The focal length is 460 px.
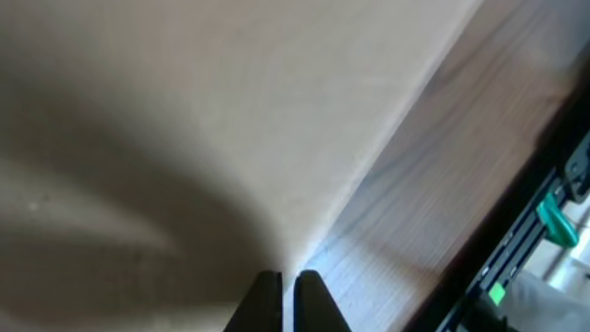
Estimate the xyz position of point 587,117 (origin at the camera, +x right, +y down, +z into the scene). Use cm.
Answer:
(27.1, -4.6, 42.6)

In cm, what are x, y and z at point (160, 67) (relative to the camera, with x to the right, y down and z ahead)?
(-6.5, -4.8, 22.1)

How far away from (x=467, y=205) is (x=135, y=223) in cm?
27.7

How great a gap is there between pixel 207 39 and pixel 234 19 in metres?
0.018

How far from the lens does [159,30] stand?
0.215 meters

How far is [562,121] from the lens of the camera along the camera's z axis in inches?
17.39

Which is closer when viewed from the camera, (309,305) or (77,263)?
(309,305)

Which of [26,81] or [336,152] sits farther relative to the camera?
[336,152]

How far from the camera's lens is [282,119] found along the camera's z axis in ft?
0.891

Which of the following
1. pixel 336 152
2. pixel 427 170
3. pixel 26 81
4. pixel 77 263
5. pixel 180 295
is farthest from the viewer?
pixel 427 170

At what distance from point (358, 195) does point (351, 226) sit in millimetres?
23

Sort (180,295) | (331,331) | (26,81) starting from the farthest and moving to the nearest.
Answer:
(180,295), (26,81), (331,331)

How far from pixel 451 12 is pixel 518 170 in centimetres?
18.0

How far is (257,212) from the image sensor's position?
280mm

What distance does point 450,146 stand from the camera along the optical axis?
0.360 metres

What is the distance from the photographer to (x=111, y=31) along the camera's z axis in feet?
0.663

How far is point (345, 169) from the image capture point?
0.308m

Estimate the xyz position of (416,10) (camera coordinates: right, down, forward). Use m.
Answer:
(0.081, -0.104, 0.303)

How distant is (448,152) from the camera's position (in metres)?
0.362

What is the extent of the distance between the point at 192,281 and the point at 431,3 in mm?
237

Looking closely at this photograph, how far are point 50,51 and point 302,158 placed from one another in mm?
153

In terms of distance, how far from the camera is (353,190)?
0.318m

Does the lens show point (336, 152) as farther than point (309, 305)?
Yes
